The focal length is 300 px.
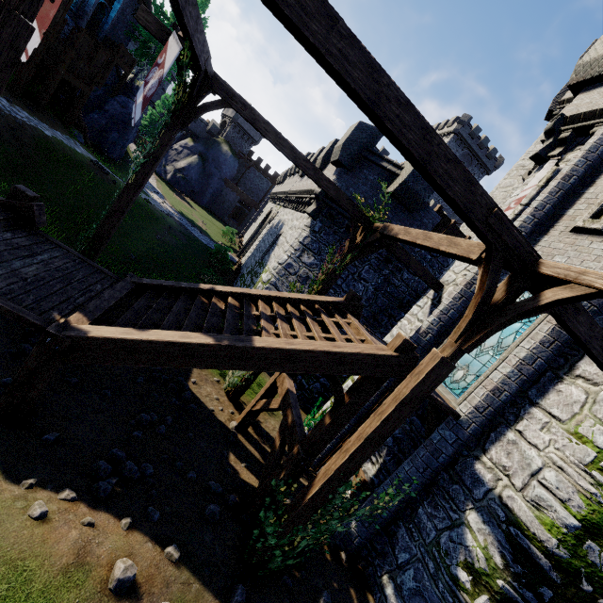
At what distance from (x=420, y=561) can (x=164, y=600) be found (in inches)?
208

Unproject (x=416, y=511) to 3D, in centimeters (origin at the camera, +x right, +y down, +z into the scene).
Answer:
(271, 493, 709)

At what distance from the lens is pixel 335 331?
6.93 meters

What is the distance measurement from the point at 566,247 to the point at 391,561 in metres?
8.83

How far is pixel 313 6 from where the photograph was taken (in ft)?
9.29

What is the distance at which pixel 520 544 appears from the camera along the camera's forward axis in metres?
5.45

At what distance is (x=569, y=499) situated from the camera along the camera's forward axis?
5273 millimetres

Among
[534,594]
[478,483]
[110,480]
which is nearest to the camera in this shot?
[110,480]

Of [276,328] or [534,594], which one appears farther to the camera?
[276,328]

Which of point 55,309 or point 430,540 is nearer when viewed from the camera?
point 55,309

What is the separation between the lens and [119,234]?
1512cm

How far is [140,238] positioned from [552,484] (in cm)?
1915

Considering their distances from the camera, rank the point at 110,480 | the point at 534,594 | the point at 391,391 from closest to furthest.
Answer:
the point at 110,480 < the point at 534,594 < the point at 391,391

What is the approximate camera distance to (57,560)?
345 centimetres

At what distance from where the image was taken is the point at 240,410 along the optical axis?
10.7 meters

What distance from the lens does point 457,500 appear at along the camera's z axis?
654 centimetres

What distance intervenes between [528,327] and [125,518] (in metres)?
9.26

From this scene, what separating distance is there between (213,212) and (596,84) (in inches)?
1917

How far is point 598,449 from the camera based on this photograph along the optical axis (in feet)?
17.3

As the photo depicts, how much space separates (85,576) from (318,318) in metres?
5.77

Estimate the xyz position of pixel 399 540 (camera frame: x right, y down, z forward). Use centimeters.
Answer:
(229, 556, 702)

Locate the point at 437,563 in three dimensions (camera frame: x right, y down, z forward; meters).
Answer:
(2.79, 5.37, 6.18)

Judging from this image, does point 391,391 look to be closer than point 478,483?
No
